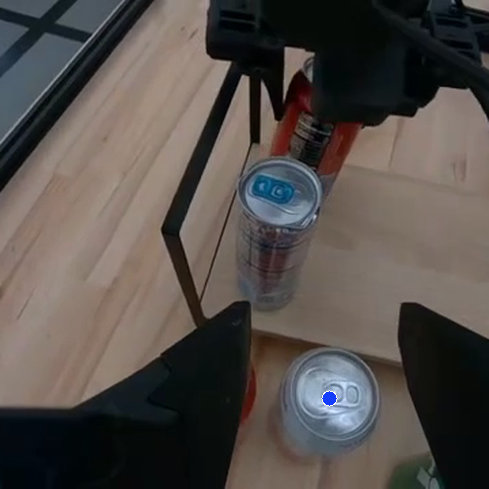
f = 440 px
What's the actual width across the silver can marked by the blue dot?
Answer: Roughly 6.1 centimeters
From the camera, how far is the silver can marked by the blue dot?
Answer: Roughly 26.6 centimeters
